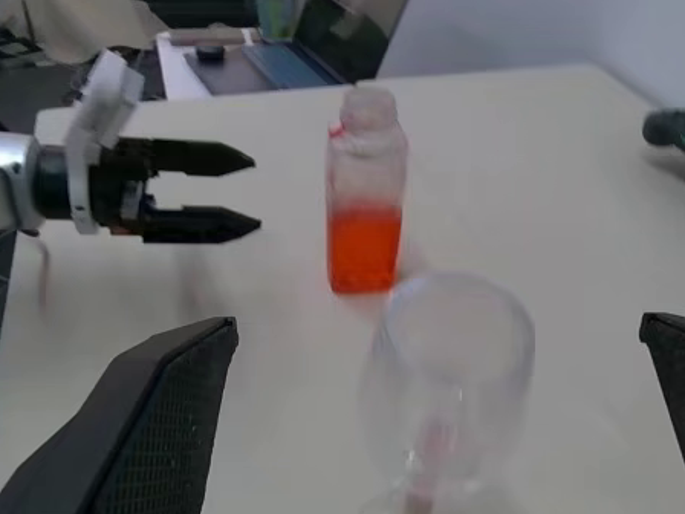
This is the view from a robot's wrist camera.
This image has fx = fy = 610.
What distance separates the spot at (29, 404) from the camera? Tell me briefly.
The depth is 0.390 m.
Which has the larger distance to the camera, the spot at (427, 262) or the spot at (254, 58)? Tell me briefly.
The spot at (254, 58), it's more distant.
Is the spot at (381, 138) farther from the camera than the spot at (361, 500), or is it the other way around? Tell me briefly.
The spot at (381, 138) is the farther one.
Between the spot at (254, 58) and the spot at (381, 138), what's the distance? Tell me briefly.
I'd say 0.864 m.
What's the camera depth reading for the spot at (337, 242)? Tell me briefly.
It's roughly 0.460 m from the lens.
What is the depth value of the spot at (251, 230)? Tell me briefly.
0.427 m or so.
